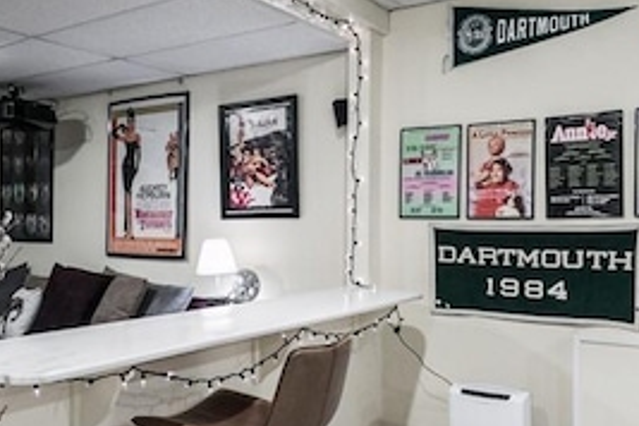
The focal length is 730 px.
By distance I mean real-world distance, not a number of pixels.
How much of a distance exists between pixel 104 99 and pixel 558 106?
272 cm

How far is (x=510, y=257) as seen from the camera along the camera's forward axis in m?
3.51

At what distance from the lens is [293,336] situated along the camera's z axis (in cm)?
275

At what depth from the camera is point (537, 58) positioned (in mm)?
3516

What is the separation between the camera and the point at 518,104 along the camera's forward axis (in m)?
3.53

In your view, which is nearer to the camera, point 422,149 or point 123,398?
point 123,398

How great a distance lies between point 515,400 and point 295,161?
165 centimetres

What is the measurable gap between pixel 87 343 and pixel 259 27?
206 cm

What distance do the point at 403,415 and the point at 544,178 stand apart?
1.29 metres

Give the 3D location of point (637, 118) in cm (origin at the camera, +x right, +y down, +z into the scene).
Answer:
(124, -37, 332)

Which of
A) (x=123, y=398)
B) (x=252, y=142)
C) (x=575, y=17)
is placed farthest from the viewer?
(x=252, y=142)

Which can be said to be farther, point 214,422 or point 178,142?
point 178,142

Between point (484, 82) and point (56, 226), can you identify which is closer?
point (484, 82)

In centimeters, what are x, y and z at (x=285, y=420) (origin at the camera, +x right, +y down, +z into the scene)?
(-9, 51, 179)

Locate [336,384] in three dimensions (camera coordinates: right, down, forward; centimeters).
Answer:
(3, 45, 194)

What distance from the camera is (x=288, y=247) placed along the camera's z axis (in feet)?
13.4

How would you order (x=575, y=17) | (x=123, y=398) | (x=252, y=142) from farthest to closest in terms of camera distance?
1. (x=252, y=142)
2. (x=575, y=17)
3. (x=123, y=398)

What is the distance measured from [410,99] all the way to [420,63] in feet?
0.57

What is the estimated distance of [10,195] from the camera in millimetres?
4814

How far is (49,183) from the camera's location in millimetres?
4860

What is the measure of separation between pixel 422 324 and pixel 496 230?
57 centimetres

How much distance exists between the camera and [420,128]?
3.72m

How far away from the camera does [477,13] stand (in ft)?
11.9
